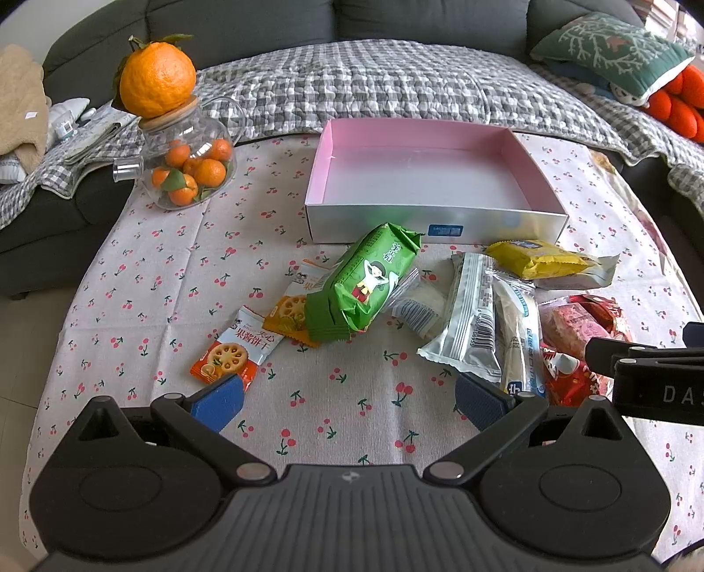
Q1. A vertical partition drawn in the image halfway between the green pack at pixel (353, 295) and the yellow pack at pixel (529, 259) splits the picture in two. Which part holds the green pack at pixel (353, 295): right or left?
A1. left

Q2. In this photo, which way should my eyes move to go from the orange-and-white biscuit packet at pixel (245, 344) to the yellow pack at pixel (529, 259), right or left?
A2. right

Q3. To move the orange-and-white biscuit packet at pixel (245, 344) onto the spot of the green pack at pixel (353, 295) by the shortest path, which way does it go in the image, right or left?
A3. right

